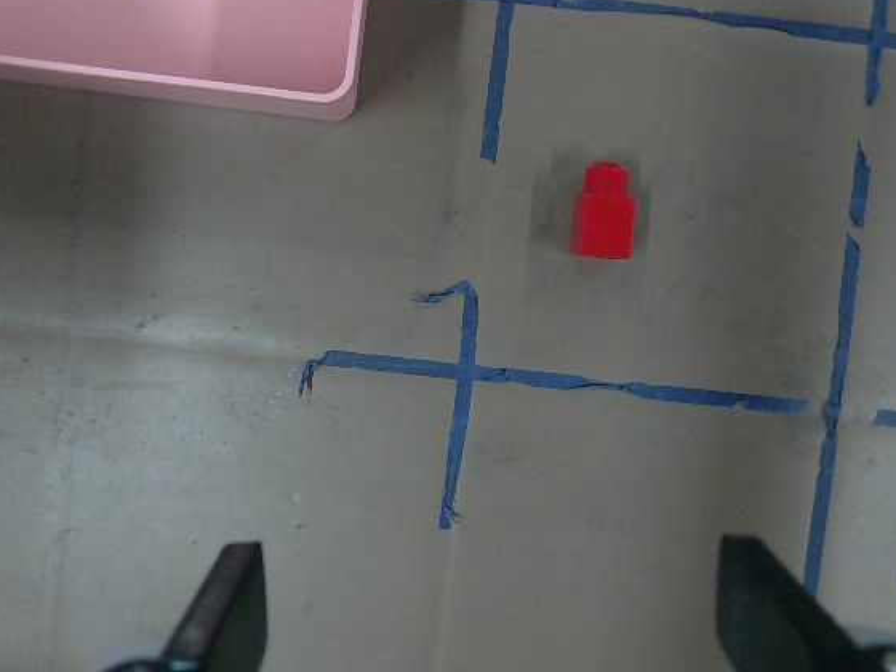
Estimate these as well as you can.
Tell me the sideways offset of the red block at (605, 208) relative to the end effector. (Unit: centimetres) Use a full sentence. The sideways correction needed to align the end effector with the red block at (605, 208) is 9.0 centimetres right.
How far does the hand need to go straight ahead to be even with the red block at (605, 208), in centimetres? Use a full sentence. The fingertips would draw even with the red block at (605, 208) after a forward move of 29.0 centimetres.
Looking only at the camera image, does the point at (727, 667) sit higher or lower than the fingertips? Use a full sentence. In the camera image, the point at (727, 667) appears lower than the fingertips.
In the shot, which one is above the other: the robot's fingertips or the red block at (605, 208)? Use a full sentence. The red block at (605, 208) appears above the robot's fingertips in the shot.
